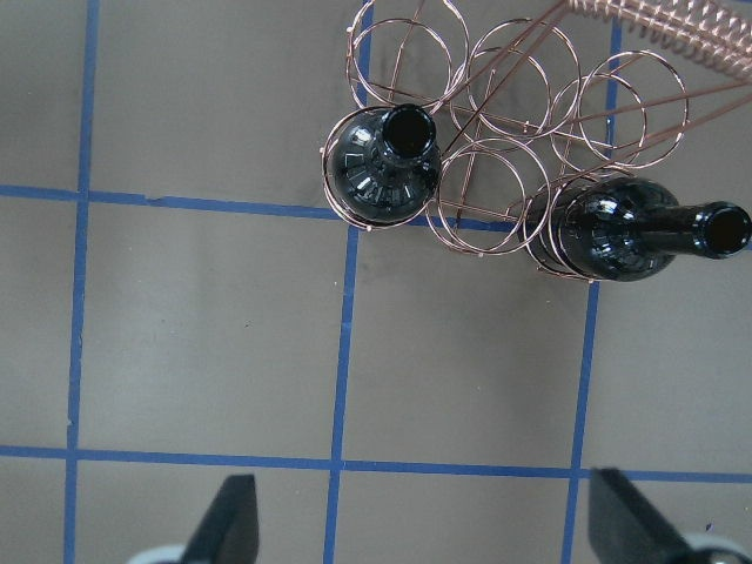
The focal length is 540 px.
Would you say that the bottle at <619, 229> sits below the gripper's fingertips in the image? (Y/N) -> N
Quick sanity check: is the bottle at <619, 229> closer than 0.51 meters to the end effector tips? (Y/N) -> Y
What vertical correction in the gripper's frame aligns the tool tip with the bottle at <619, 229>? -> up by 0.074 meters
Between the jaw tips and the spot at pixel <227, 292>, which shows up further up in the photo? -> the spot at pixel <227, 292>
